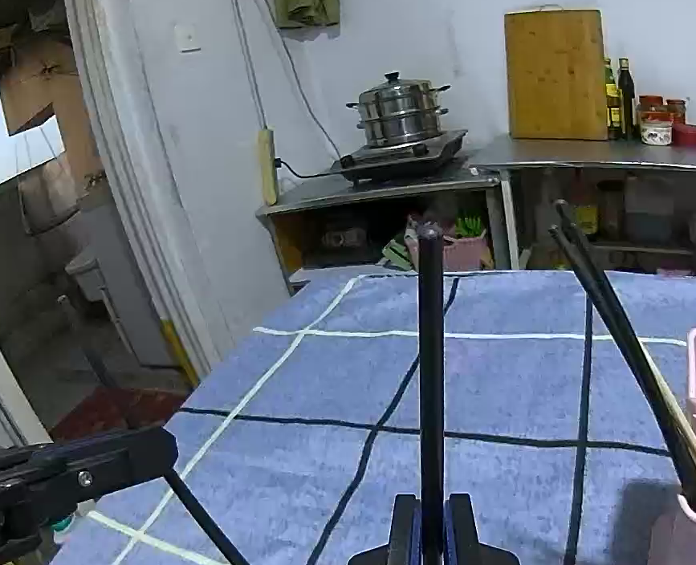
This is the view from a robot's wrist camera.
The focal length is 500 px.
estimated depth of the surface at <241, 234> (m) = 1.47
line length the surface at <299, 432> to the surface at <57, 328> (m) = 3.53
farther of the surface at <57, 328> and the surface at <543, 217> = surface at <57, 328>
measured distance the surface at <184, 111> to the surface at <241, 234> (m) = 0.42
depth of the surface at <299, 432> (m) = 0.42
the surface at <24, 493> → the surface at <543, 217> length (m) = 1.54
farther object (the surface at <30, 229> | the surface at <184, 111>) = surface at <30, 229>
camera range to the surface at <24, 493> (m) = 0.10
